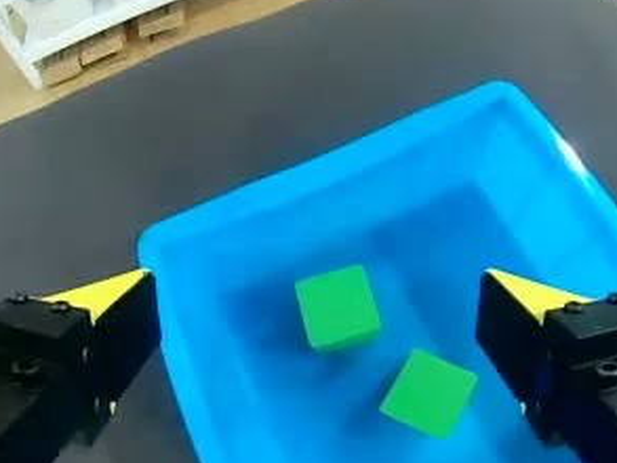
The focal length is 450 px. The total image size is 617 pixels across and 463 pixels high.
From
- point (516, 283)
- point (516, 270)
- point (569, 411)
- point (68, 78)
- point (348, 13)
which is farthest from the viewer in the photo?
point (68, 78)

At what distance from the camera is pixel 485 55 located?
26.7 cm

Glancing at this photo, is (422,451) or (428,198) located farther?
(428,198)

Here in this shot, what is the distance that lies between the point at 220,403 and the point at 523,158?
157 mm

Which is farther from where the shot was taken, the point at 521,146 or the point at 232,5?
the point at 232,5

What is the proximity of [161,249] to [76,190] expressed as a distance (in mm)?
144

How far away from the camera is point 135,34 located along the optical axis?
1.380m

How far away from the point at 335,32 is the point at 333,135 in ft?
0.297

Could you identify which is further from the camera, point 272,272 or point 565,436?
point 272,272

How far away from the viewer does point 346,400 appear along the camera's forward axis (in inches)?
7.66

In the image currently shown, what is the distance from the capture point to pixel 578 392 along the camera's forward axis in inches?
2.73

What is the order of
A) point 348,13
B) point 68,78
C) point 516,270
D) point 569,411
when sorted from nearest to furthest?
point 569,411 < point 516,270 < point 348,13 < point 68,78

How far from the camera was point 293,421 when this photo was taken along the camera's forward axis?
19.4 cm

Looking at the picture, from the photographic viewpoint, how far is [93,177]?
0.877ft

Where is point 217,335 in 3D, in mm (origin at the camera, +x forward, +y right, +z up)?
(198, -41, -49)

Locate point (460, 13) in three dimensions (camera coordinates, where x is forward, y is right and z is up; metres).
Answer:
(0.286, 0.113, 0.157)

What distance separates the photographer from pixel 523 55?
0.263m

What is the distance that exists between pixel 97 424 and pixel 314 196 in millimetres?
115

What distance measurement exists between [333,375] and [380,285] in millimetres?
49

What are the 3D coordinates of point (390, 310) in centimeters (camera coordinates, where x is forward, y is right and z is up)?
(20.7, 3.8, -3.8)

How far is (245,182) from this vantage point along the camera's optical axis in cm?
25.1

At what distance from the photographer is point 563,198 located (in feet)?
0.529

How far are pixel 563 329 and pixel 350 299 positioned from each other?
0.112 meters
